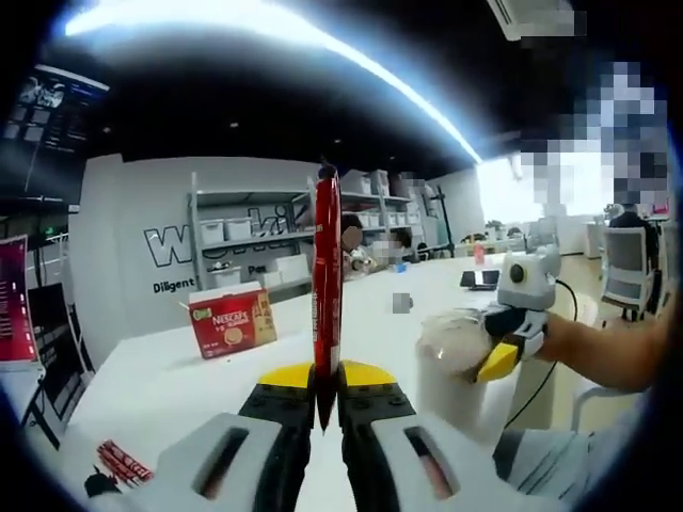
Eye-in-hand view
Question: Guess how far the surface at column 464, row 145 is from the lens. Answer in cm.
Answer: 340.7

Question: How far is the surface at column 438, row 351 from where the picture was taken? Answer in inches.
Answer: 6.5

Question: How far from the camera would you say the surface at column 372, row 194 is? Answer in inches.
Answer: 153.7

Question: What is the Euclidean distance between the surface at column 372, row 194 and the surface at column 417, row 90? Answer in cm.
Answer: 210.3

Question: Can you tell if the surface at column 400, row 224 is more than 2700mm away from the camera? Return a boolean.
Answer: true

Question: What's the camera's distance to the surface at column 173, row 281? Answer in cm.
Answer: 217.3

